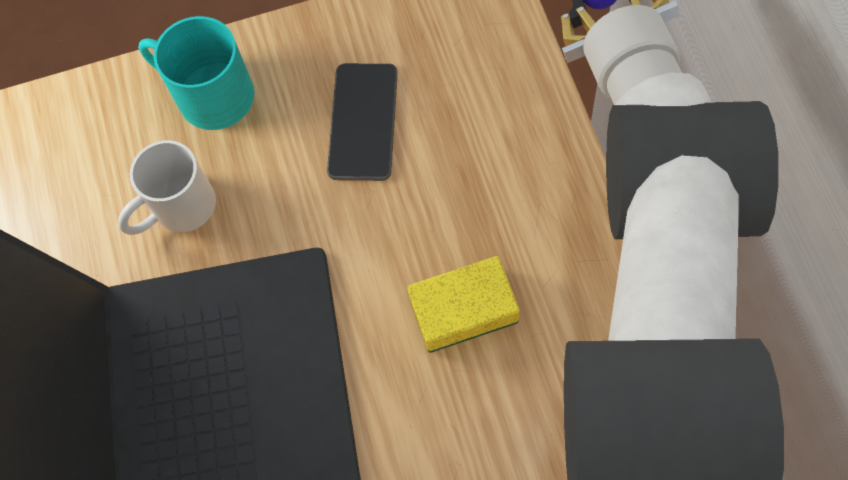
[request] The mug at (198,63) is how far from the phone at (363,122)? Tell me briefly.
[reply] Roughly 20.8 cm in a straight line.
[request] I'm trying to tell which is farther from the camera, the sponge at (463,304) or the mug at (198,63). Tell me briefly.
[reply] The mug is more distant.
[request] Camera-to-phone at (363,122) range? Tell me briefly.
[reply] The camera is 117.8 cm from the phone at (363,122).
[request] Distance between the point at (745,224) and the point at (306,431) please
Tell me briefly.
[reply] The distance is about 47.1 cm.
[request] Which has the larger depth value, the point at (306,431) or the point at (745,224)? Tell me briefly.
[reply] That's the point at (306,431).
[request] What's the depth of the point at (529,347) in this frame? Tell me briefly.
[reply] Roughly 107.5 cm from the viewpoint.
